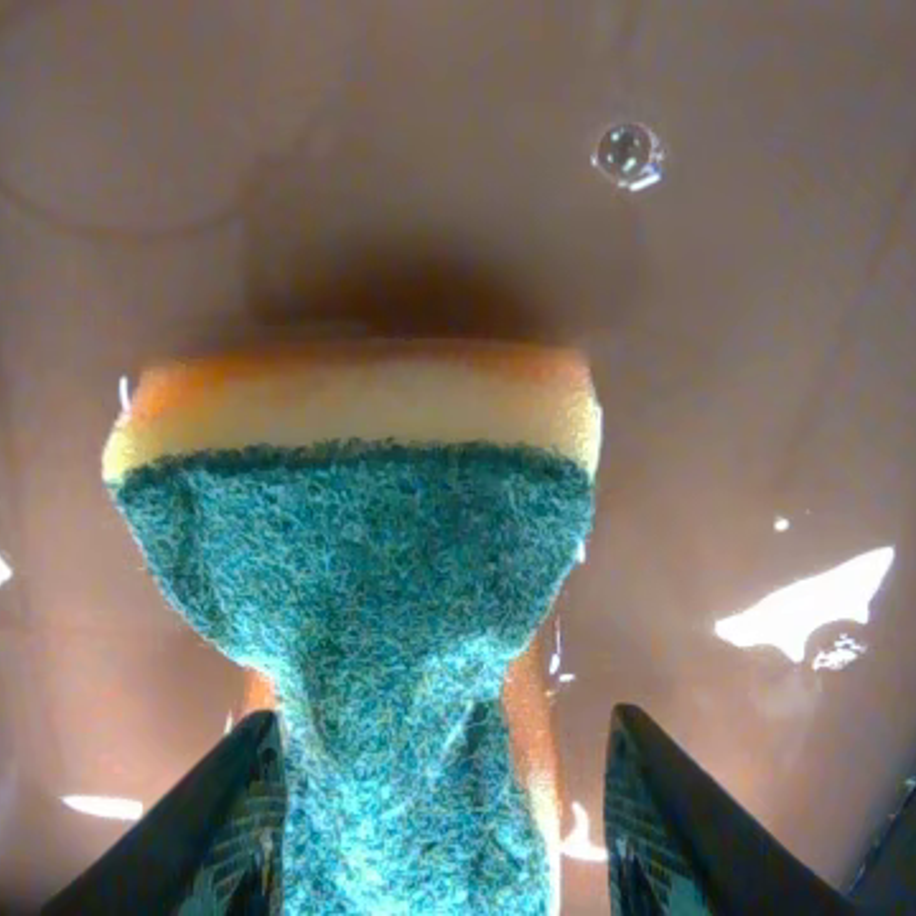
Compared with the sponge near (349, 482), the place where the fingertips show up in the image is lower.
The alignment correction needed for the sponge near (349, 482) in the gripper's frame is 0.4 inches left and 1.2 inches up.
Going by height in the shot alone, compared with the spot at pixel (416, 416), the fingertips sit lower.
